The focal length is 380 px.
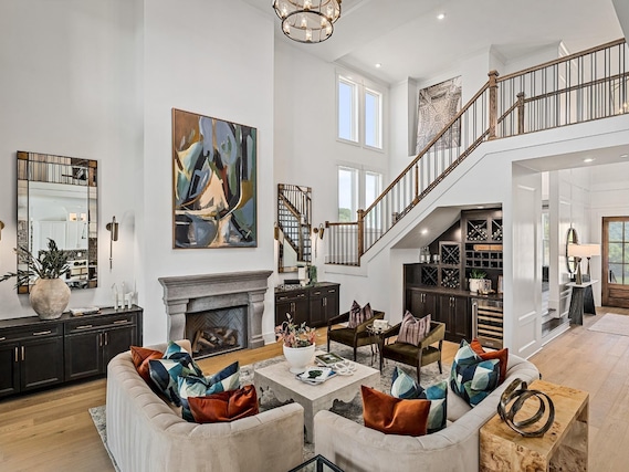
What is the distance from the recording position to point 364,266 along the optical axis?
7.50m

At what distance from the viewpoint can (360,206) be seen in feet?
30.2

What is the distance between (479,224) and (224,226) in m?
4.52

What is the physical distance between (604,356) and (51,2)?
29.8 ft

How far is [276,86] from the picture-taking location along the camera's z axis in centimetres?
755

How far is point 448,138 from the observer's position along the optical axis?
878 centimetres

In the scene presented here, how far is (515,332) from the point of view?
537 centimetres

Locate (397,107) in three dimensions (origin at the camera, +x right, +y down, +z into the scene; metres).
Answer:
(2.16, -3.33, 9.78)

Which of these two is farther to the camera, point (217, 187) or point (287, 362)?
point (217, 187)

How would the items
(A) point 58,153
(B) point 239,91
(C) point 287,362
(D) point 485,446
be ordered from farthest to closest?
1. (B) point 239,91
2. (A) point 58,153
3. (C) point 287,362
4. (D) point 485,446

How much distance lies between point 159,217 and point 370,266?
157 inches

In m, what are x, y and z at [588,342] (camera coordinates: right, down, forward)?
(4.66, 1.80, 6.29)

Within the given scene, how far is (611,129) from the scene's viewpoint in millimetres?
4275

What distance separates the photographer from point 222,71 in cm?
580

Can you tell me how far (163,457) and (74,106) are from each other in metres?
4.81

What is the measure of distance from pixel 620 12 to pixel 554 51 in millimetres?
7466

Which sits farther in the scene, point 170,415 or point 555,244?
point 555,244

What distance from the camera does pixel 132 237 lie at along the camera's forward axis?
216 inches

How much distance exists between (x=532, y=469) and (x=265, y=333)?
4.87 m

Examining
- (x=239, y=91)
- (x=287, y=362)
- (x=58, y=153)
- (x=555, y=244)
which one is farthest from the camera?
(x=555, y=244)

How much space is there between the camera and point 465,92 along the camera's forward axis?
329 inches

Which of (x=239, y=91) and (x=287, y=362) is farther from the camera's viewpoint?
(x=239, y=91)

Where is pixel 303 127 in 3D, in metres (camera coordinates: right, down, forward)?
(-0.23, -2.28, 7.97)
